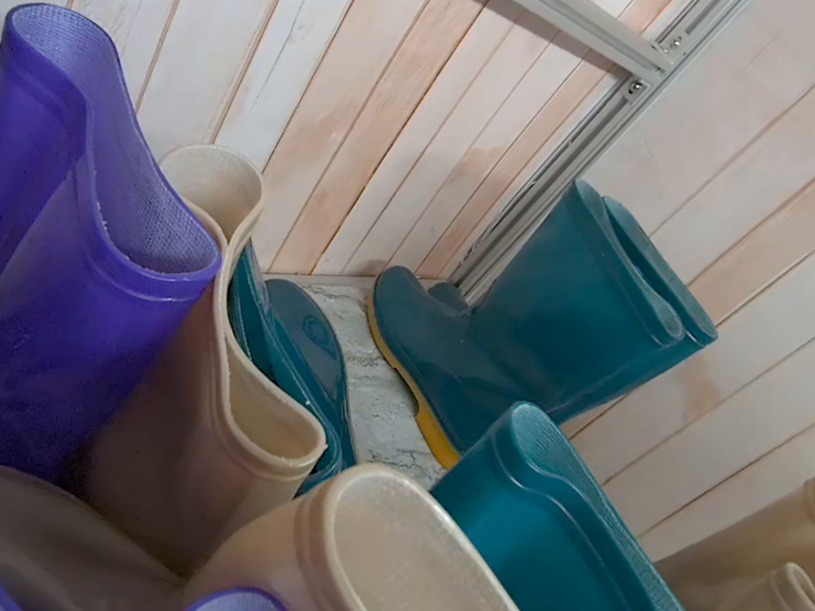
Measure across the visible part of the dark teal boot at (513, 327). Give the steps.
Physical span ≈ 27.6 cm
Endpoints: (404, 378), (662, 258)
Apparent span = √((662 - 404)² + (378 - 258)²) = 285 px
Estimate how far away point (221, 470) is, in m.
0.24
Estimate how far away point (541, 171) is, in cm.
83.3
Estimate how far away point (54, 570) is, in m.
0.30
